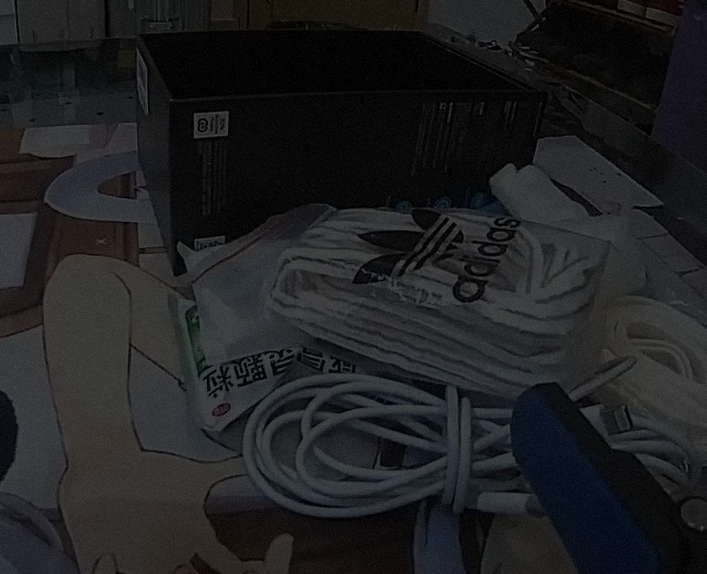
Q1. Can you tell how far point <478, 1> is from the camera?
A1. 2.350 meters.

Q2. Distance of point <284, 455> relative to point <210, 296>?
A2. 0.055 meters.

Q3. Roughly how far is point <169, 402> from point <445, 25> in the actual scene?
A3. 2.781 meters.

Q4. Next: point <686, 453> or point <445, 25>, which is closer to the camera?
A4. Point <686, 453>.

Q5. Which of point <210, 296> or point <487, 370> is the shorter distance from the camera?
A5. Point <487, 370>.

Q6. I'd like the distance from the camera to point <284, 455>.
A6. 0.166 meters.

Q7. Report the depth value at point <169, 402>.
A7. 0.177 meters.

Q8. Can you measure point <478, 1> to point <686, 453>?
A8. 2.574 meters.

